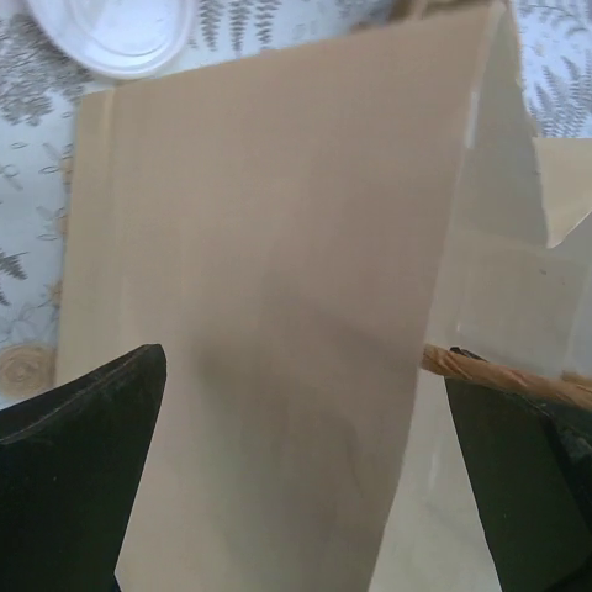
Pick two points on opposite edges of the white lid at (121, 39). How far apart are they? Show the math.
True size ≈ 7.3 cm
Endpoints: (52, 39), (186, 39)
Size in pixels = 186 - 52 = 134 px
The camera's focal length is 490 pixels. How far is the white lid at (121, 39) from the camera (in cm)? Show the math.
Distance = focal length · true size / size in pixels = 490 · 7.3 / 134 = 26.7 cm
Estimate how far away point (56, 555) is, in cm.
8.7
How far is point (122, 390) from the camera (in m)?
0.12
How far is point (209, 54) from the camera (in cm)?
31.5
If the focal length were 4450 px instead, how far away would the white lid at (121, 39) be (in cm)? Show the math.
Distance = focal length · true size / size in pixels = 4450 · 7.3 / 134 = 242.4 cm
